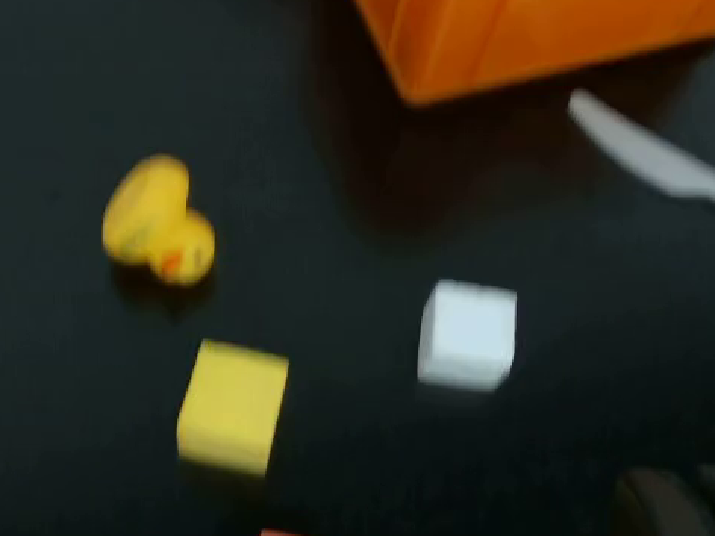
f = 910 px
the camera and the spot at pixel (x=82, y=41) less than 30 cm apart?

no

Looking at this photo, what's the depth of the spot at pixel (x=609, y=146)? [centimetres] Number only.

48.6

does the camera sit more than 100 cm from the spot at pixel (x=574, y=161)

no

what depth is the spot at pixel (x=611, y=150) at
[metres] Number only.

0.485

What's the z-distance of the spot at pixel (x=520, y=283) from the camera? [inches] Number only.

17.2

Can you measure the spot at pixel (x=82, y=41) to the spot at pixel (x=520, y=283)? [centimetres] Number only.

25.2

